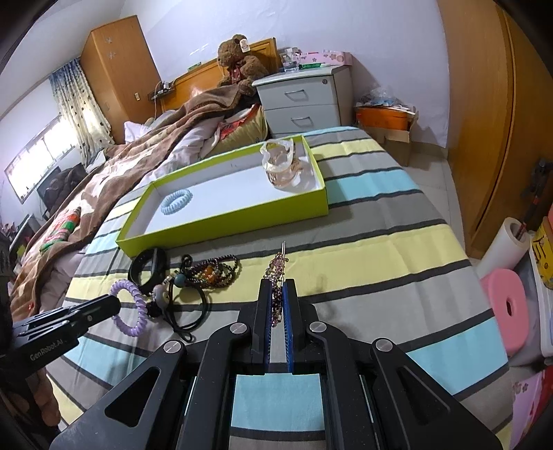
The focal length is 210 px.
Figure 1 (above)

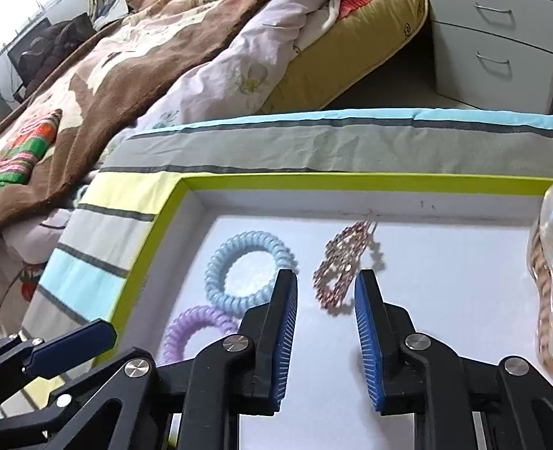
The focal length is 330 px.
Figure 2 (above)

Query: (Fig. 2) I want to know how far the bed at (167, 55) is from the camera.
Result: 64.9 cm
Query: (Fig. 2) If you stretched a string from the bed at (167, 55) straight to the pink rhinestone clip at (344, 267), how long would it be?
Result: 69.4 cm
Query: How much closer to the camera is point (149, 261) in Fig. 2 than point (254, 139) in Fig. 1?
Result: 79.5 cm
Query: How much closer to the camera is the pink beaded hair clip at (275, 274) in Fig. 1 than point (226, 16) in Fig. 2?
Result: 53.7 cm
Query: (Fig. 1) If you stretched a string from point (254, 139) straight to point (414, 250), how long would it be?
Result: 99.3 cm
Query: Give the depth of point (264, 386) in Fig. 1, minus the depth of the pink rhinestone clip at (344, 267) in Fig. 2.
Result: -5.0 cm
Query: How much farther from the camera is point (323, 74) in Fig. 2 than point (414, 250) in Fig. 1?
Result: 49.3 cm
